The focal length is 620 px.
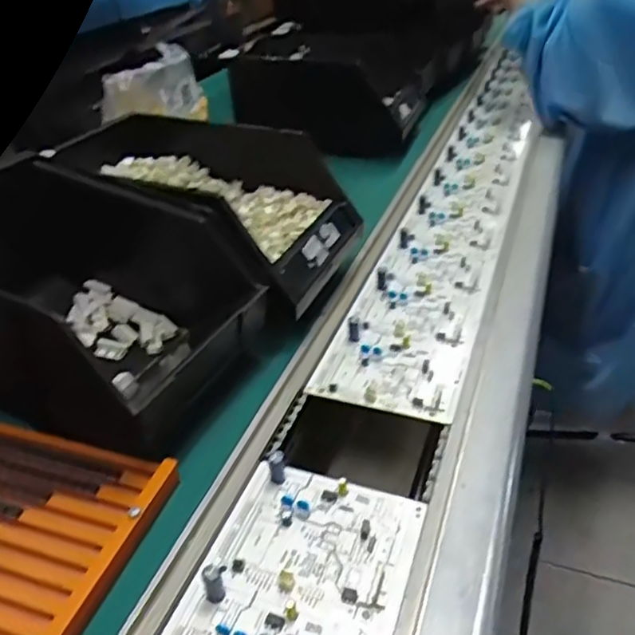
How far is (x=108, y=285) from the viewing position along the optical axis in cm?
54.3

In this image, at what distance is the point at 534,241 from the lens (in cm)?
61.1

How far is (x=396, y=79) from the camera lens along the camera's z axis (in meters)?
1.053

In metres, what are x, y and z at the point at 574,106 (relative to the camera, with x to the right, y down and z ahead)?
(0.378, -0.310, 0.911)

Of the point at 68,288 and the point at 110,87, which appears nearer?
the point at 68,288

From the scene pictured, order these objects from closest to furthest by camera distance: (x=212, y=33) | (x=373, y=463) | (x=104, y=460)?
(x=104, y=460) → (x=373, y=463) → (x=212, y=33)

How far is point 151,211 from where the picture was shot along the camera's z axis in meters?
0.469

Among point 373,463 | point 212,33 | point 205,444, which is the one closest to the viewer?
point 205,444

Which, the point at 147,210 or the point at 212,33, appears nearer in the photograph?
the point at 147,210

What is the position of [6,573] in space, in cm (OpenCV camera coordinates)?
(-16.6, 13.7, 33.1)

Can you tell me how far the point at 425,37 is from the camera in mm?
1065

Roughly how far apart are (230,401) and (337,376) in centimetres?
8.5

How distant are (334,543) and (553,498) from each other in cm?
109.8

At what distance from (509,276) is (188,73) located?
464 millimetres

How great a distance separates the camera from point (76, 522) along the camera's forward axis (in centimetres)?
35.5

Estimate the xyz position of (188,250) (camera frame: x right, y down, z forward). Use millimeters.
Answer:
(-100, -52, 480)

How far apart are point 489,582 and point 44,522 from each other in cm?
25.1

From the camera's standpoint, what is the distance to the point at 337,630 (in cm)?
31.8

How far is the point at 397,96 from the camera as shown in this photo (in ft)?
2.935

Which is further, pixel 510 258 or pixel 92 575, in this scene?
pixel 510 258

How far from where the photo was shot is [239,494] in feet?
1.292

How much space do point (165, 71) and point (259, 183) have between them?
236 millimetres

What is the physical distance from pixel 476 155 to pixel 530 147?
0.071 meters
